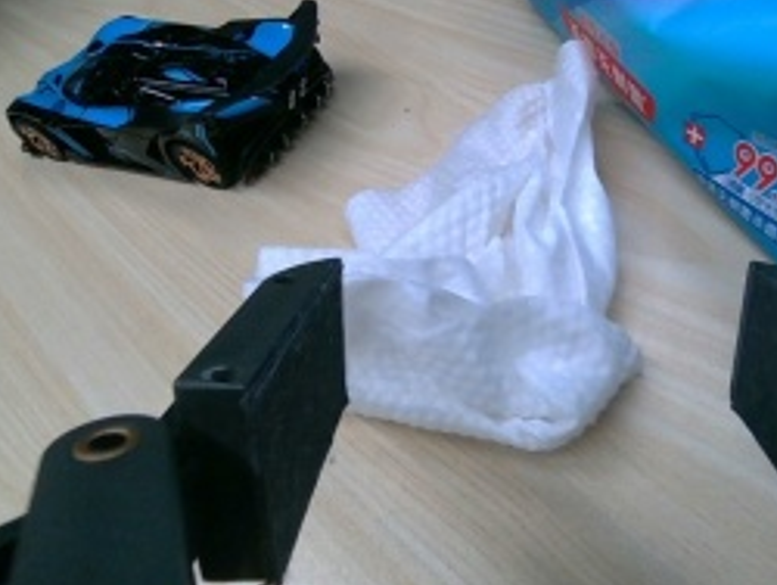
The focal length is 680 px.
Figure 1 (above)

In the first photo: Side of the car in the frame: left.
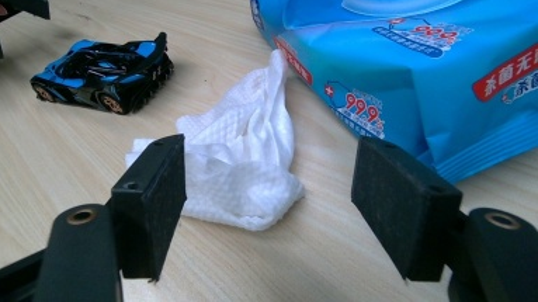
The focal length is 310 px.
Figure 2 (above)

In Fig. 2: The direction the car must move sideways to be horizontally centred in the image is right.
